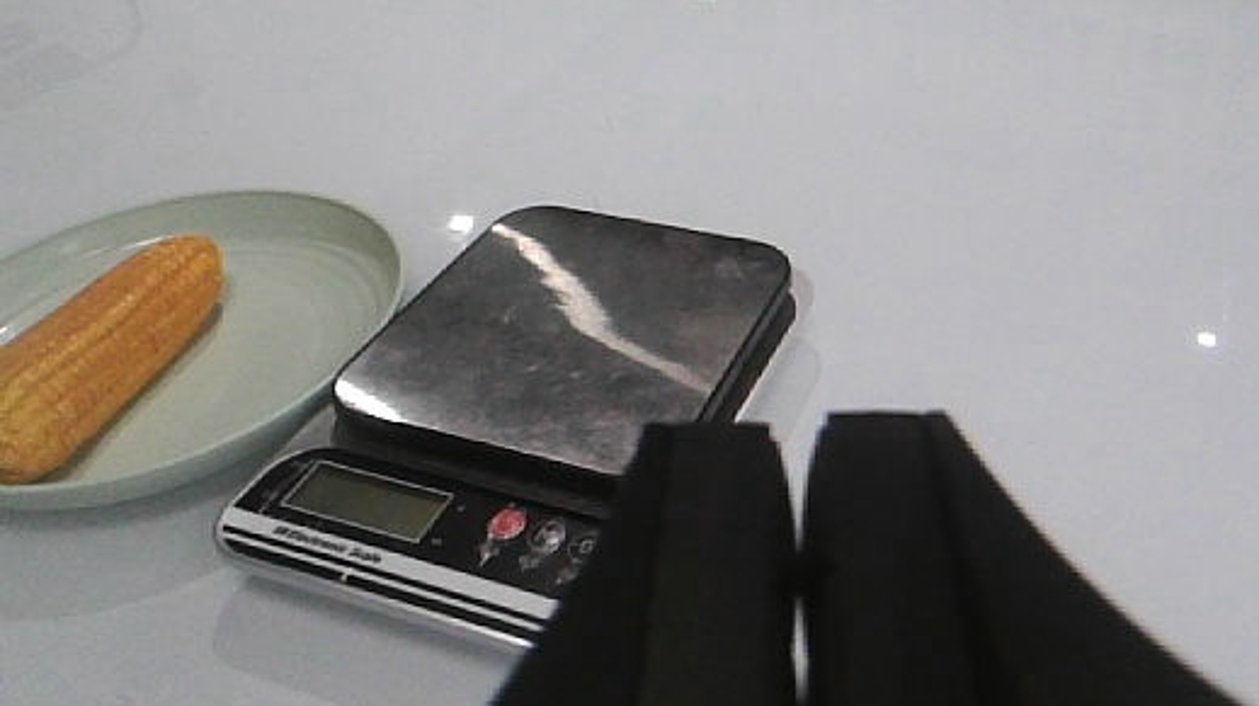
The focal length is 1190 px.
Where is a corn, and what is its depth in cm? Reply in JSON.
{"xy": [103, 348], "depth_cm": 45.1}
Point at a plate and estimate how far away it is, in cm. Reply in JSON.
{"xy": [302, 316], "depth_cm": 51.7}
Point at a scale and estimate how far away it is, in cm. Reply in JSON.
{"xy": [547, 353], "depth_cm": 43.8}
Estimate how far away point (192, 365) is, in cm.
49.0
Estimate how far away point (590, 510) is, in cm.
38.9
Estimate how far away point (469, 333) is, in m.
0.45
